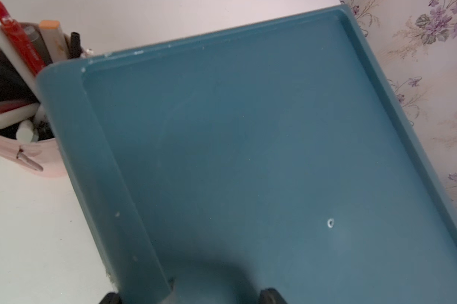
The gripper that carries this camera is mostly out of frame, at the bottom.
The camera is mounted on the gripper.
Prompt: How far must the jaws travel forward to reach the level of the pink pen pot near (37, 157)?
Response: 4.7 in

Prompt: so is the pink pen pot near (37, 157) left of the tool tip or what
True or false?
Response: true

